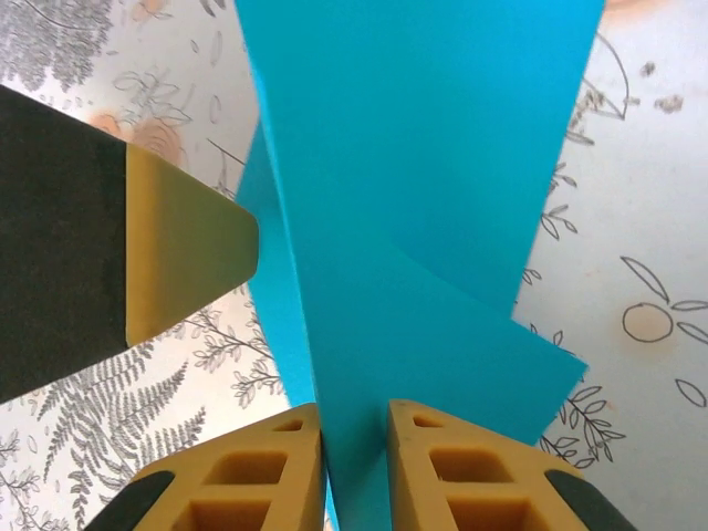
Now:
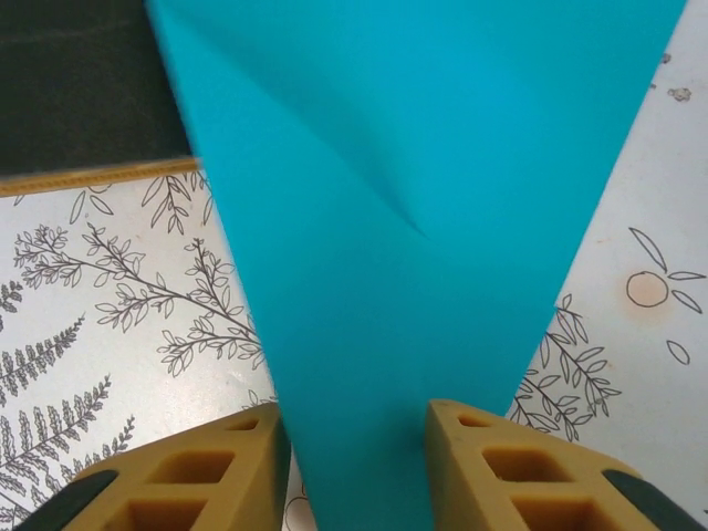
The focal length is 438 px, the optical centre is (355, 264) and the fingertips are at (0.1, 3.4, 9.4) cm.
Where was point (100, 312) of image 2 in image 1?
[196, 357]
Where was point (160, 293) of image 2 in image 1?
[231, 342]
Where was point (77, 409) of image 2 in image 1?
[187, 432]
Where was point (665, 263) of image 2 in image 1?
[666, 293]
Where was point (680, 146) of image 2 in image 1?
[674, 161]
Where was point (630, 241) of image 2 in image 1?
[622, 271]
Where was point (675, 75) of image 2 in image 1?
[662, 84]
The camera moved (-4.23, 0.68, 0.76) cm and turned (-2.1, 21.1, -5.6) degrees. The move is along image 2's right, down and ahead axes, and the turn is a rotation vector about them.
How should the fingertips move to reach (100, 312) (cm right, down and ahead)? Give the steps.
Match in image 1: (196, 357)
Lens distortion: small
Without the rotation = (196, 357) rotated by (2.1, -21.1, 5.6) degrees = (-35, 332)
Disparity in x = -35 − 100 = -135 px
Pixels from centre = -35 − 355 = -390 px
Depth = (focal length × move right − pixels from centre × move ahead) ÷ disparity = (438 × (-4.23) − (-390) × 0.76) ÷ (-135) = (-1852.74 − (-296.4)) ÷ (-135) = -1556.34 ÷ (-135) = 11.5 cm
Right of the camera = (x − centre x) × depth ÷ focal length = (100 − 355) × 11.5 ÷ 438 = -6.7 cm
Down from the camera = (y − centre y) × depth ÷ focal length = (312 − 264) × 11.5 ÷ 438 = 1.3 cm
Offset = (right, down, depth) − fingertips = (-6.7, 1.3, 11.5) − (0.1, 3.4, 9.4) = (-6.8, -2.1, 2.1) cm
Between the fingers? no
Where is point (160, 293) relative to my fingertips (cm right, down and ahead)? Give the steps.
Match in image 1: (231, 342)
Lens distortion: small
Without the rotation = (231, 342) rotated by (2.1, -21.1, 5.6) degrees = (19, 316)
Disparity in x = 19 − 160 = -141 px
Pixels from centre = 19 − 355 = -336 px
Depth = (focal length × move right − pixels from centre × move ahead) ÷ disparity = (438 × (-4.23) − (-336) × 0.76) ÷ (-141) = (-1852.74 − (-255.36)) ÷ (-141) = -1597.38 ÷ (-141) = 11.3 cm
Right of the camera = (x − centre x) × depth ÷ focal length = (160 − 355) × 11.3 ÷ 438 = -5.0 cm
Down from the camera = (y − centre y) × depth ÷ focal length = (293 − 264) × 11.3 ÷ 438 = 0.7 cm
Offset = (right, down, depth) − fingertips = (-5.0, 0.7, 11.3) − (0.1, 3.4, 9.4) = (-5.1, -2.7, 1.9) cm
Between the fingers? no
